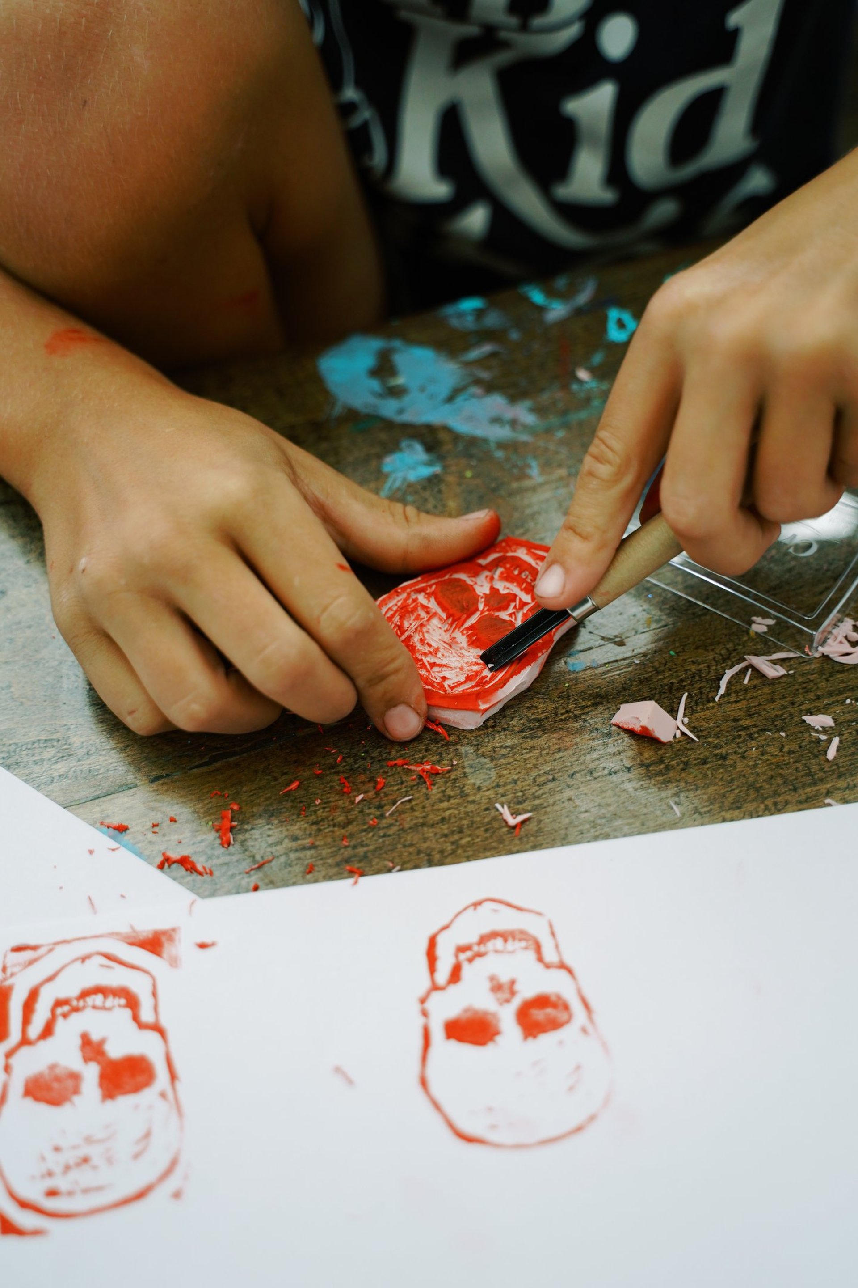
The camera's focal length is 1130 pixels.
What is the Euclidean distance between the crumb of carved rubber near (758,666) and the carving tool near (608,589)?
0.050 metres
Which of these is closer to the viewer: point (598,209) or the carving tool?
the carving tool
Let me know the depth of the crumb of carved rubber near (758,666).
0.320 metres
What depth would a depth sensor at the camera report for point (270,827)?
0.301 metres
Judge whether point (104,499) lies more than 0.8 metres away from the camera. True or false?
false
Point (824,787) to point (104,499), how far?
0.213 metres
